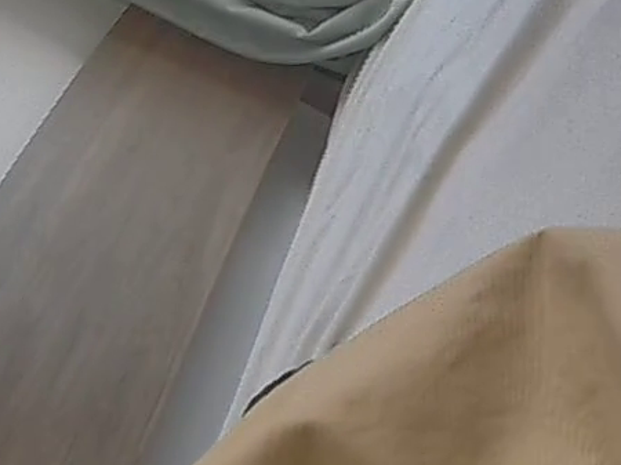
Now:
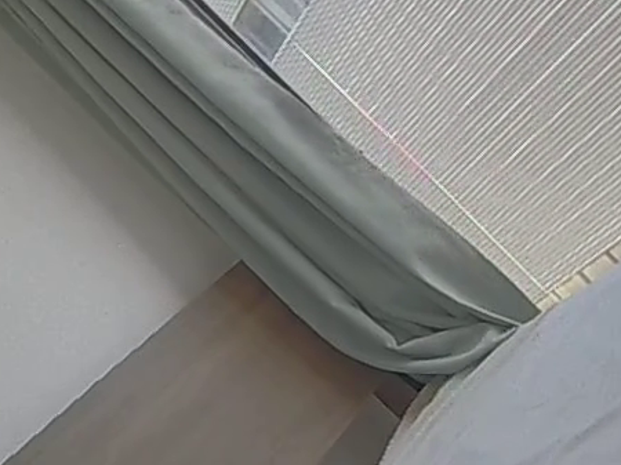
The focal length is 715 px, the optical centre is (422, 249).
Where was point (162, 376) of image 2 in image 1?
[80, 134]
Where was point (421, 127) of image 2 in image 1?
out of view
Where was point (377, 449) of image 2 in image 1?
[317, 147]
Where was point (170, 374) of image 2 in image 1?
[88, 130]
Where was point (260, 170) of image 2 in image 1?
out of view
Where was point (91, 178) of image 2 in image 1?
out of view
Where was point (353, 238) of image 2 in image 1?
out of view
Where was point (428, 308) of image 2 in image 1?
out of view
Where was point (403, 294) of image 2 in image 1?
out of view
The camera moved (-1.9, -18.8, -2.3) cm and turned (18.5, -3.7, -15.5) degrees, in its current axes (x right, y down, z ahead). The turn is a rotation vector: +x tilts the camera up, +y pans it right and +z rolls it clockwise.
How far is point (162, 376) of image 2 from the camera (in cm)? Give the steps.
Same point in image 1: (80, 134)
Lens distortion: too large to triangulate
Estimated depth ≈ 124.4 cm
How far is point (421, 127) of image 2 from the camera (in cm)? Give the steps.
Same point in image 1: out of view, so can't triangulate
Estimated depth ≈ 138.8 cm
